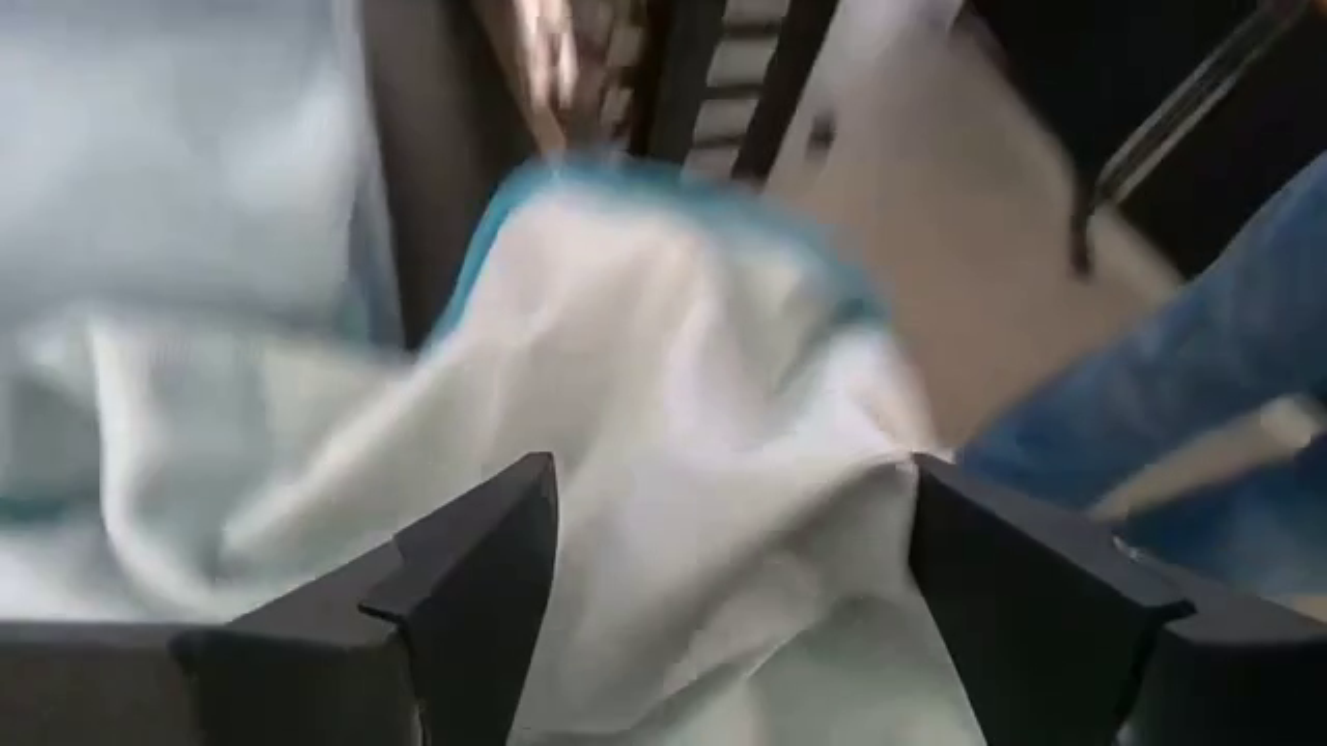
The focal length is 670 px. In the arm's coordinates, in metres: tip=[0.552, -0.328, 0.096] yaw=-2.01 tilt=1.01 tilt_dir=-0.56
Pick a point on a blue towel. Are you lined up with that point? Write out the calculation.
Blue towel: at (685, 374)
Going straight down, the gripper lands at: (731, 497)
Gap right in the picture ~ -0.009 m
Gap up in the picture ~ 0.017 m
Picture right, in the arm's axes = (cos(yaw), sin(yaw)) = (cos(-2.01), sin(-2.01)) = (-0.425, -0.905)
Picture up, in the arm's axes = (-sin(yaw), cos(yaw)) = (0.905, -0.425)
Move = gap right * picture right + gap up * picture up = -0.009 * (-0.425, -0.905) + 0.017 * (0.905, -0.425) = (0.019, 0.001) m
Goal = tip + move = (0.552, -0.328) + (0.019, 0.001) = (0.571, -0.327) m
Length of the move = sqrt(0.019**2 + 0.001**2) = 0.019 m
Lined up (within 0.02 m)? 0.019 < 0.02, so yes
